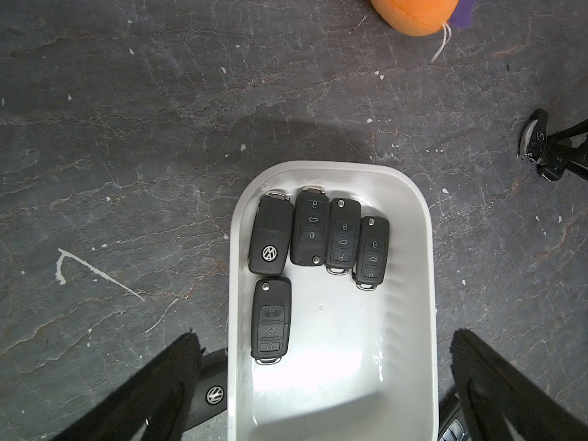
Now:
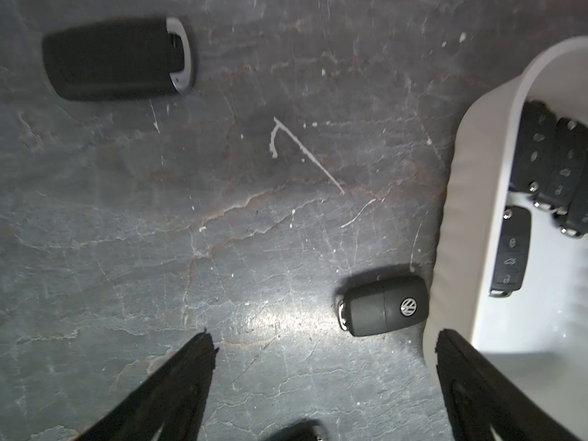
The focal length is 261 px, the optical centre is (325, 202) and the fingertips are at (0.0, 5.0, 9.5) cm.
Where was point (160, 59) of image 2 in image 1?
out of view
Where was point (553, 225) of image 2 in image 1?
[354, 282]
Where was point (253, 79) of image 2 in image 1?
[31, 218]
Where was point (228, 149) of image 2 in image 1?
[8, 287]
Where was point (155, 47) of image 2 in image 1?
out of view
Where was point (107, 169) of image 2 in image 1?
out of view
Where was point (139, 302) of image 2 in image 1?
out of view
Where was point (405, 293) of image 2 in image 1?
[211, 381]
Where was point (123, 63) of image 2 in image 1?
out of view
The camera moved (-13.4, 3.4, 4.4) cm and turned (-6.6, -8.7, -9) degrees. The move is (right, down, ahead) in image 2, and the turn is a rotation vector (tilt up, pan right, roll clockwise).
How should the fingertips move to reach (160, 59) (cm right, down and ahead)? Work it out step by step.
Same point in image 1: out of view, so can't triangulate
Depth by eye ≈ 15.6 cm
Right of the camera ≈ -9.9 cm
Down from the camera ≈ -8.0 cm
Offset = (right, down, depth) - fingertips = (-9.9, -8.0, 15.6) - (0.0, 5.0, 9.5) = (-9.9, -13.0, 6.1) cm
Is that point where the fingertips would close? no
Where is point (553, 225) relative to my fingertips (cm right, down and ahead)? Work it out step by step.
Same point in image 1: (354, 282)
Lens distortion: small
With the camera's turn undone = (354, 282) rotated by (6.6, 8.7, 9) degrees = (383, 258)
Parallax in x = 383 - 553 = -170 px
Pixels from centre = 383 - 325 = 58 px
Depth = (focal length * move right - pixels from centre * move ahead) / parallax = (261 * (-13.4) - 58 * 4.4) / (-170) = (-3497.4 - 255.2) / (-170) = -3752.6 / (-170) = 22.1 cm
Right of the camera = (x - centre x) * depth / focal length = (553 - 325) * 22.1 / 261 = 19.3 cm
Down from the camera = (y - centre y) * depth / focal length = (225 - 202) * 22.1 / 261 = 1.9 cm
Offset = (right, down, depth) - fingertips = (19.3, 1.9, 22.1) - (0.0, 5.0, 9.5) = (19.3, -3.1, 12.6) cm
Is that point where the fingertips would close? no
